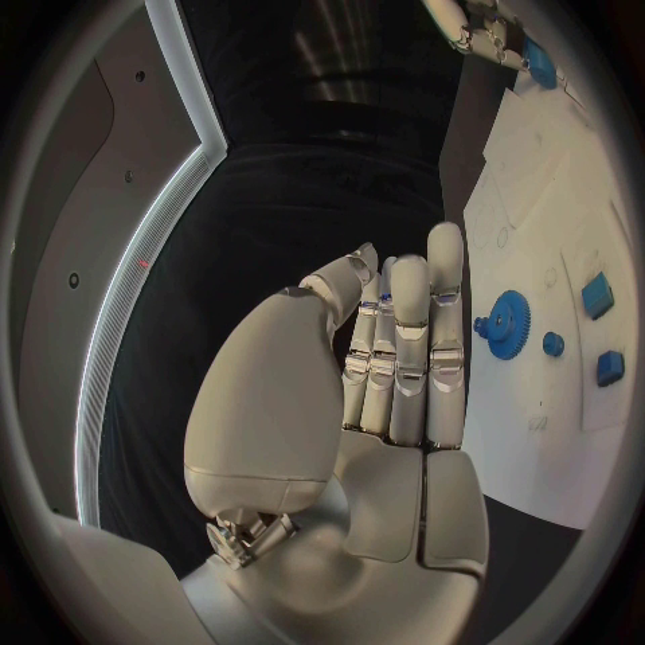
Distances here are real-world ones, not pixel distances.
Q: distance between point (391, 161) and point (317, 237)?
55.9 centimeters.
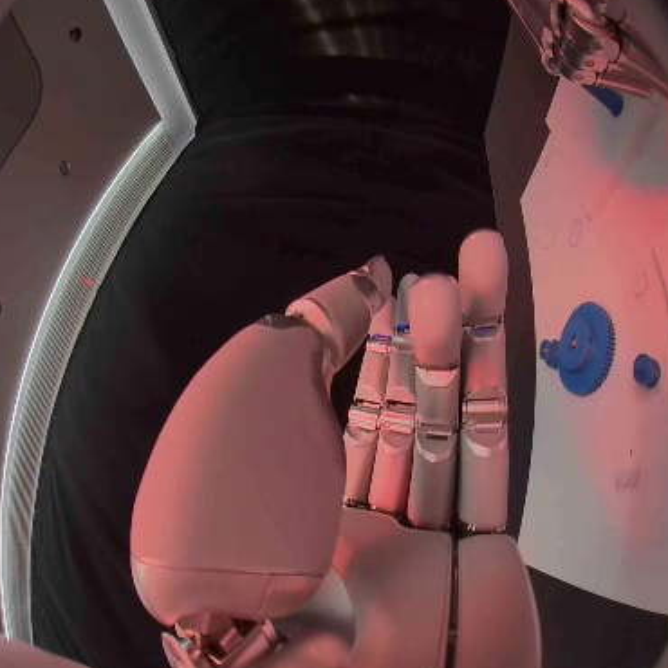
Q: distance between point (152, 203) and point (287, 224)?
81.2 centimeters.
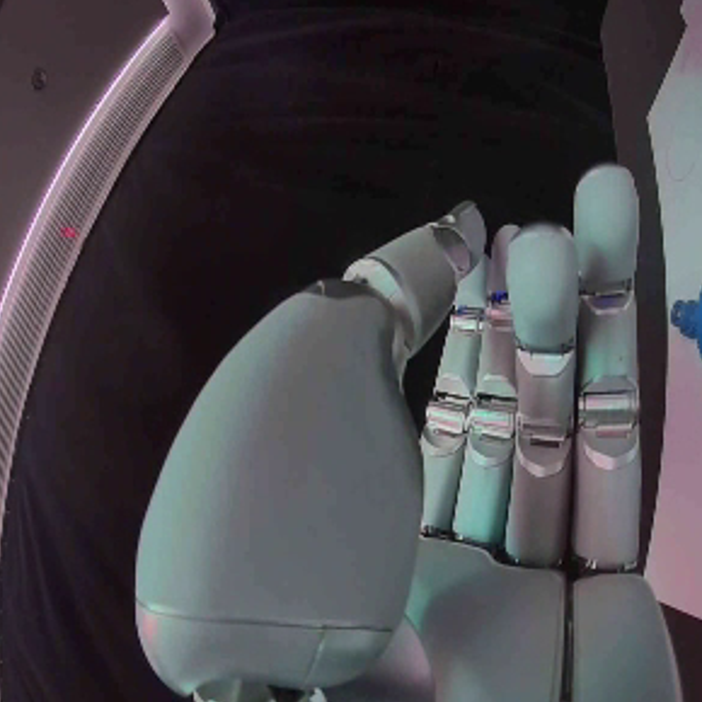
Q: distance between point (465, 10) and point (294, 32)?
56.9 centimeters.
